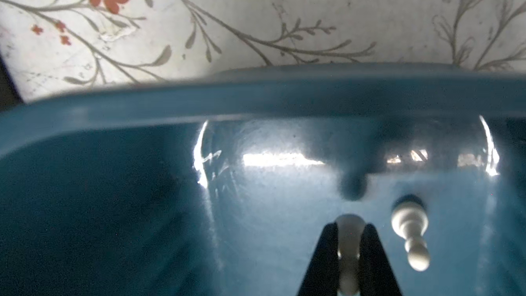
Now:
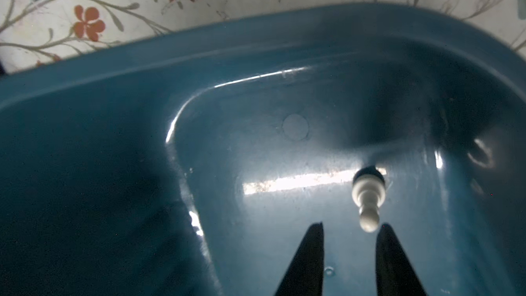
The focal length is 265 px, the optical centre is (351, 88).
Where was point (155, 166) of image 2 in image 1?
[175, 167]
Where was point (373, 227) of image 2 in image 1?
[423, 263]
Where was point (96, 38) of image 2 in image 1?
[116, 10]
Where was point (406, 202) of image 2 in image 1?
[444, 232]
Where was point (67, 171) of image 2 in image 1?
[89, 182]
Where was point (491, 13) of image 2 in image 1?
out of view
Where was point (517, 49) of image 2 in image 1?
out of view
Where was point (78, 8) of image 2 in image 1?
out of view
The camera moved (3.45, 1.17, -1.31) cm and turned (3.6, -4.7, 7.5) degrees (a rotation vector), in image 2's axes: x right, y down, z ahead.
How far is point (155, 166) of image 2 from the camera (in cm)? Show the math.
Same point in image 1: (175, 167)
Lens distortion: small, but non-square pixels can throw off triangulation
Depth by eye ≈ 12.5 cm
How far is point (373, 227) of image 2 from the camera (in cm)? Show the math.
Same point in image 1: (423, 263)
Lens distortion: small, but non-square pixels can throw off triangulation
Depth by eye ≈ 10.5 cm
